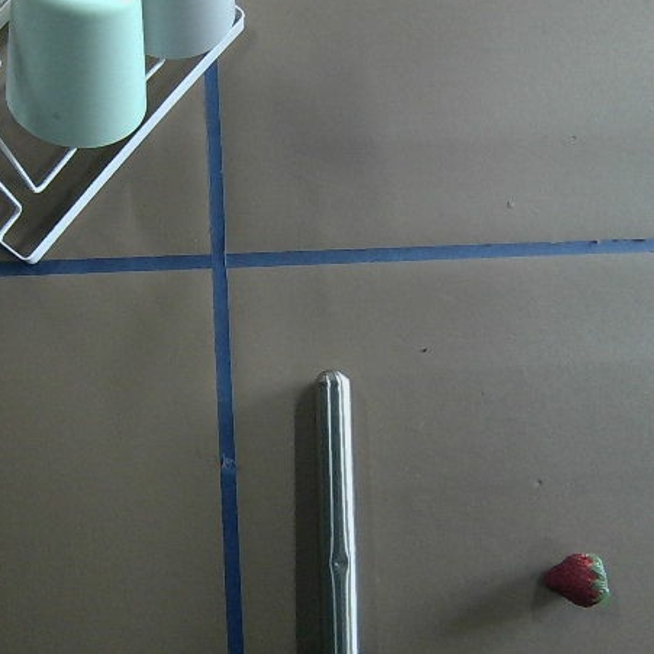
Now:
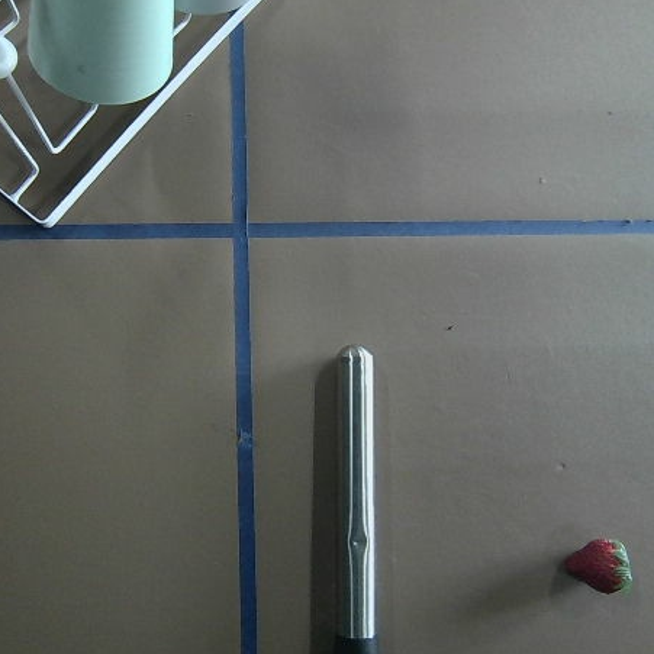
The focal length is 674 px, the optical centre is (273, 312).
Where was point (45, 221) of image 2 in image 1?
[29, 257]
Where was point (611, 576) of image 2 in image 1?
[588, 590]
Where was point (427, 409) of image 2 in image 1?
[404, 430]
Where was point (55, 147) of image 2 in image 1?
[37, 186]
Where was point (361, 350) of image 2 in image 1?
[339, 374]
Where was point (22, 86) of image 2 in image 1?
[1, 132]
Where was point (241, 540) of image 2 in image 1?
[226, 564]
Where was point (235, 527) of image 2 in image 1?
[220, 551]
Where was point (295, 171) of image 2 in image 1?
[270, 203]
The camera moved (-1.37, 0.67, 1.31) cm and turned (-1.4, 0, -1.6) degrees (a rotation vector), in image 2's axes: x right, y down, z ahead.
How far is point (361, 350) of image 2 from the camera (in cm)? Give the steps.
Match in image 1: (339, 374)
Lens distortion: small
Without the rotation = (339, 374) rotated by (1.4, 0, 1.6) degrees = (337, 359)
Shift in x = 337 - 361 = -24 px
Pixels from centre = 337 - 273 = 64 px
Depth = (focal length * move right - pixels from centre * move ahead) / shift = (674 * (-1.37) - 64 * 1.31) / (-24) = (-923.38 - 83.84) / (-24) = -1007.22 / (-24) = 42.0 cm
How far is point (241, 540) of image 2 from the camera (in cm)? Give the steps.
Match in image 1: (226, 564)
Lens distortion: small
Without the rotation = (226, 564) rotated by (1.4, 0, 1.6) degrees = (220, 544)
Shift in x = 220 - 241 = -21 px
Pixels from centre = 220 - 273 = -53 px
Depth = (focal length * move right - pixels from centre * move ahead) / shift = (674 * (-1.37) - (-53) * 1.31) / (-21) = (-923.38 - (-69.43)) / (-21) = -853.95 / (-21) = 40.7 cm
